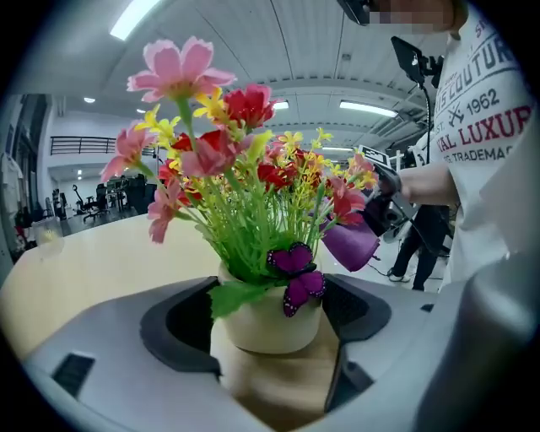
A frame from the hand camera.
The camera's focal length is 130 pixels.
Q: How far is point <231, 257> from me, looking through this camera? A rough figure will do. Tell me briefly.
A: In this image, the depth of point <231, 257> is roughly 10 cm.
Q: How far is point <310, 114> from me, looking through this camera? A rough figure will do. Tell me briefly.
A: In this image, the depth of point <310, 114> is roughly 290 cm.
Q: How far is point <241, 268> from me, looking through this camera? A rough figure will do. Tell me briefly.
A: In this image, the depth of point <241, 268> is roughly 10 cm.
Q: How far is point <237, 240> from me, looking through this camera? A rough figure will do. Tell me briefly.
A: In this image, the depth of point <237, 240> is roughly 10 cm.
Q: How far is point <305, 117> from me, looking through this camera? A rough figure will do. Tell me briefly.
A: In this image, the depth of point <305, 117> is roughly 312 cm.
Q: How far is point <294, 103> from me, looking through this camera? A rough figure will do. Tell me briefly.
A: In this image, the depth of point <294, 103> is roughly 245 cm.
